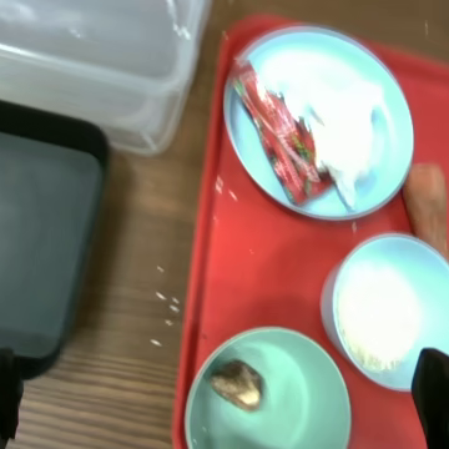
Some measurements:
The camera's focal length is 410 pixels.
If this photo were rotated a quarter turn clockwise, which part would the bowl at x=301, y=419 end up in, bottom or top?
bottom
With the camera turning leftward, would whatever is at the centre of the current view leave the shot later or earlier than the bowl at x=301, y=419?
later
